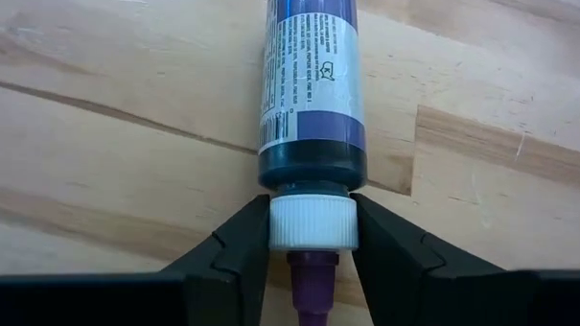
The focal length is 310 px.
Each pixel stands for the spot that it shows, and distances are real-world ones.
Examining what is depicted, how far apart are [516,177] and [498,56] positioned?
0.066 metres

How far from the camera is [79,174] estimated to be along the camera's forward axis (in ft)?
0.344

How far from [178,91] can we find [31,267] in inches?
2.95

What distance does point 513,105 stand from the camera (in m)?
0.150

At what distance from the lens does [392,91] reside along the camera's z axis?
0.457 feet

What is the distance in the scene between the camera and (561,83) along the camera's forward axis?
0.160m

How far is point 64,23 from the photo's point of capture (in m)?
0.122

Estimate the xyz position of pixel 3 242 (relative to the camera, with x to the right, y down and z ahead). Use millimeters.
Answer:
(-89, 25, 95)

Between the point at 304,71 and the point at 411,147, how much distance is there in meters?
0.066

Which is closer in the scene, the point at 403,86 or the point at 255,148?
the point at 255,148

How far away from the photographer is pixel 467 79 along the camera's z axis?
150 mm

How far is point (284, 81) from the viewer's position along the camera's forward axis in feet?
0.305

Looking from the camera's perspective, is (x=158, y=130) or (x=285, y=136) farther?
(x=158, y=130)

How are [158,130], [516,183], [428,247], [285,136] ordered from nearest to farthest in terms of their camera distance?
[428,247] < [285,136] < [158,130] < [516,183]

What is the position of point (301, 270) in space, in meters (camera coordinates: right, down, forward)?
(0.003, 0.029, 0.084)

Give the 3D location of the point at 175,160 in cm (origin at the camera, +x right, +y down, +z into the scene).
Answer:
(-4.2, -0.1, 11.2)

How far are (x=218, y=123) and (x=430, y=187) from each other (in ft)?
0.294

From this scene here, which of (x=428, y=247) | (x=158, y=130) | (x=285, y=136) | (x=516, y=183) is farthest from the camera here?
(x=516, y=183)

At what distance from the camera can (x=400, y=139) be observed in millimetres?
132

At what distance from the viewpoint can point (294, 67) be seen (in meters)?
0.093

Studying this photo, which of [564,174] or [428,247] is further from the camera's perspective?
[564,174]

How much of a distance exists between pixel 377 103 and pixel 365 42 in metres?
0.032
